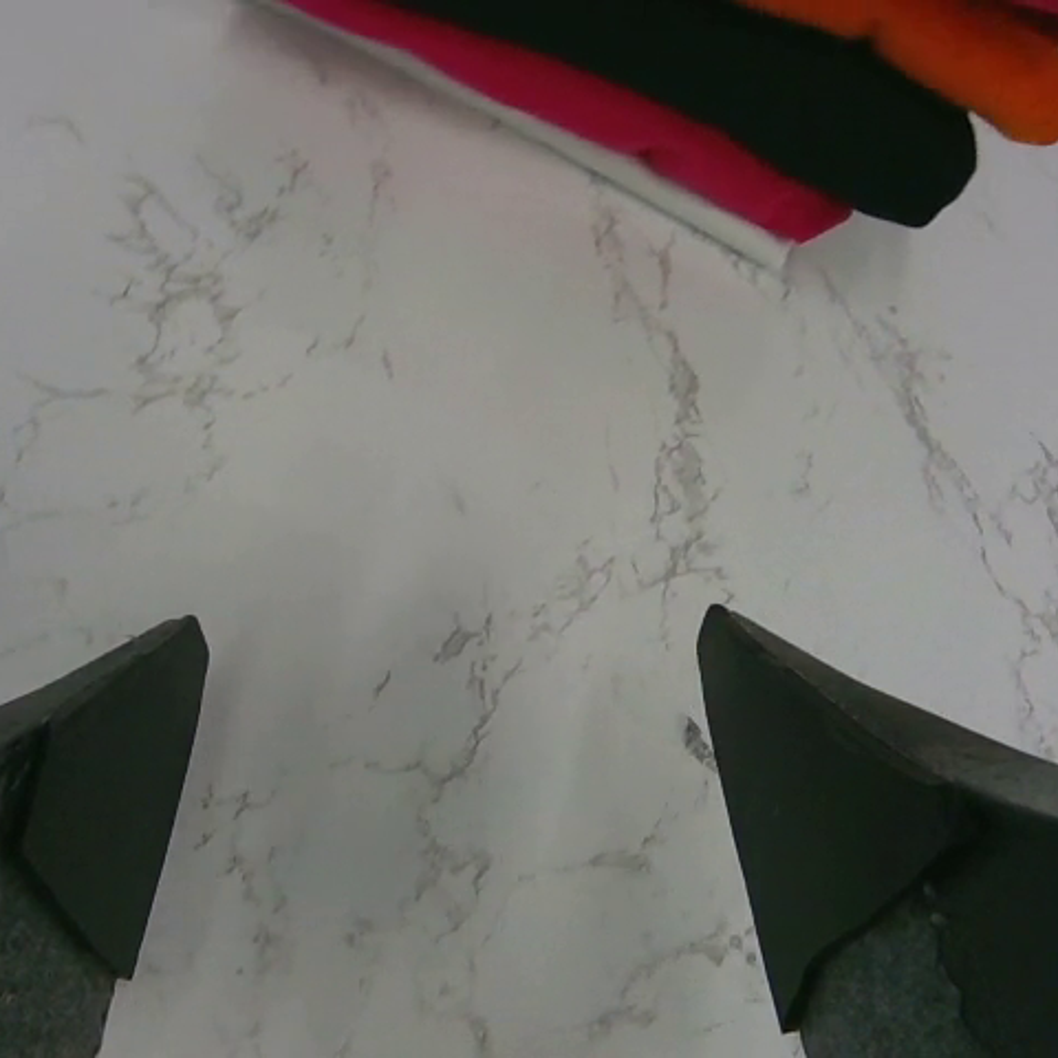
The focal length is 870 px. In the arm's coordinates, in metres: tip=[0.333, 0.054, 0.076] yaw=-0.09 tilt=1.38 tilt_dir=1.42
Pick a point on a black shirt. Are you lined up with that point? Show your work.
Black shirt: pixel (779, 100)
Spot straight below the gripper: (376, 733)
Gap right in the picture ≈ 0.099 m
Gap up in the picture ≈ 0.176 m
Picture right, in the arm's axes = (cos(yaw), sin(yaw)) = (cos(-0.09), sin(-0.09)) = (0.996, -0.090)
Picture up, in the arm's axes = (-sin(yaw), cos(yaw)) = (0.090, 0.996)
Move = gap right * picture right + gap up * picture up = 0.099 * (0.996, -0.090) + 0.176 * (0.090, 0.996) = (0.114, 0.166) m
Target = tip + move = (0.333, 0.054) + (0.114, 0.166) = (0.447, 0.220) m
Length of the move = sqrt(0.114^2 + 0.166^2) = 0.201 m
Lined up (within 0.02 m)? 0.201 >= 0.02, so no
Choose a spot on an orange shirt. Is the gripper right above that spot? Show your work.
Orange shirt: pixel (966, 49)
Spot straight below the gripper: (376, 733)
Gap right in the picture ≈ 0.132 m
Gap up in the picture ≈ 0.166 m
Picture right, in the arm's axes = (cos(yaw), sin(yaw)) = (cos(-0.09), sin(-0.09)) = (0.996, -0.090)
Picture up, in the arm's axes = (-sin(yaw), cos(yaw)) = (0.090, 0.996)
Move = gap right * picture right + gap up * picture up = 0.132 * (0.996, -0.090) + 0.166 * (0.090, 0.996) = (0.146, 0.153) m
Target = tip + move = (0.333, 0.054) + (0.146, 0.153) = (0.479, 0.207) m
Length of the move = sqrt(0.146^2 + 0.153^2) = 0.211 m
Lined up (within 0.02 m)? 0.211 >= 0.02, so no
